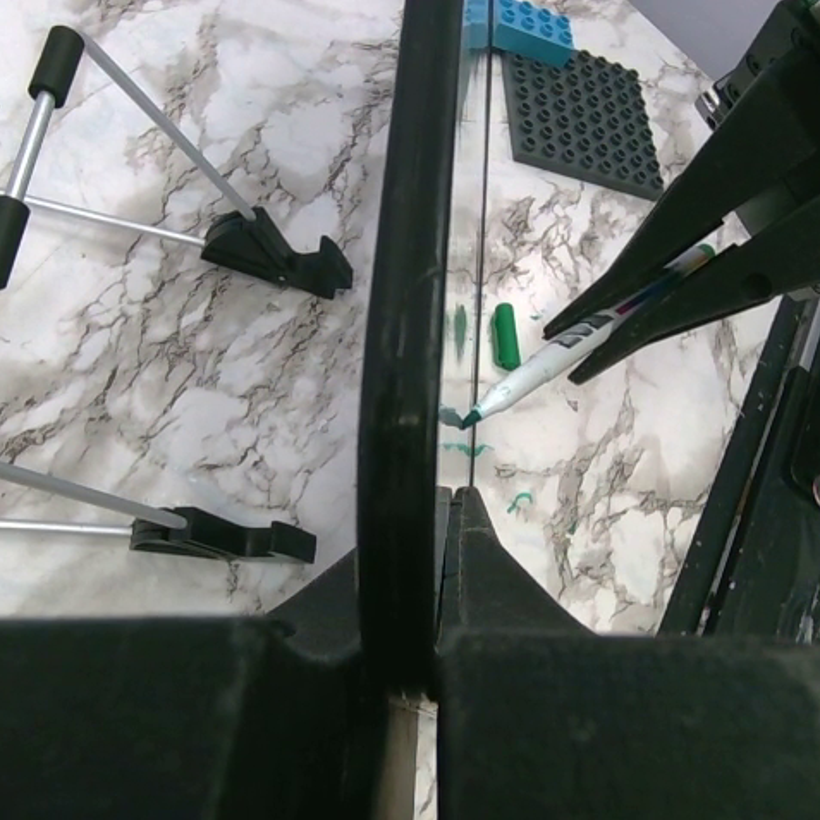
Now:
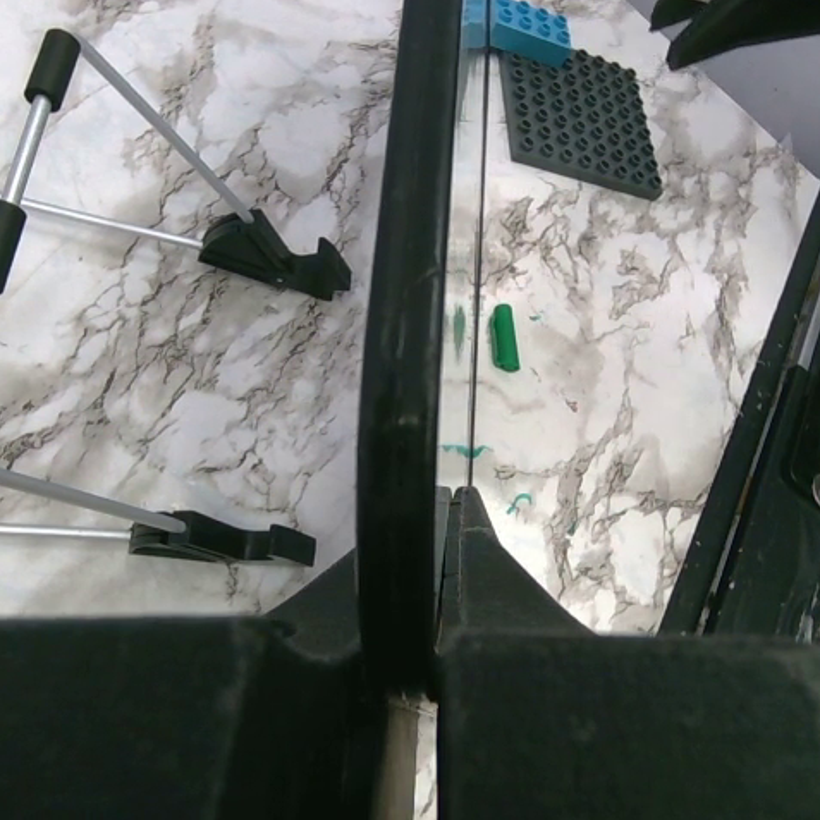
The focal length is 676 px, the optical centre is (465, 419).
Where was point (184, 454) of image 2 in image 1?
[186, 451]
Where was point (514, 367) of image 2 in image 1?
[515, 366]
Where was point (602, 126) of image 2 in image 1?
[604, 126]
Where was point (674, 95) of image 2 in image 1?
[676, 96]
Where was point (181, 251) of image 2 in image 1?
[183, 249]
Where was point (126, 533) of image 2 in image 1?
[127, 529]
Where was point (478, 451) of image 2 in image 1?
[479, 449]
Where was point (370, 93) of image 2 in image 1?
[373, 93]
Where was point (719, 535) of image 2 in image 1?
[720, 535]
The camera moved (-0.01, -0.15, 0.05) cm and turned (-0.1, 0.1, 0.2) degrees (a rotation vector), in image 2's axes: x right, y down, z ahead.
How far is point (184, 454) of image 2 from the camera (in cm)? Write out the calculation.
Match in image 1: (186, 451)
Lens distortion: small
Without the rotation = (186, 451) rotated by (0.1, -0.1, -0.2) degrees = (185, 451)
Parallax in y = 451 - 454 = -3 px, too small to triangulate
Estimated depth ~ 30.4 cm
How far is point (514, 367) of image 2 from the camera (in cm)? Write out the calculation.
Match in image 1: (515, 366)
Lens distortion: small
Without the rotation = (515, 366) rotated by (0.1, -0.1, -0.2) degrees = (514, 365)
Parallax in y = 365 - 367 = -2 px, too small to triangulate
Estimated depth ~ 39.5 cm
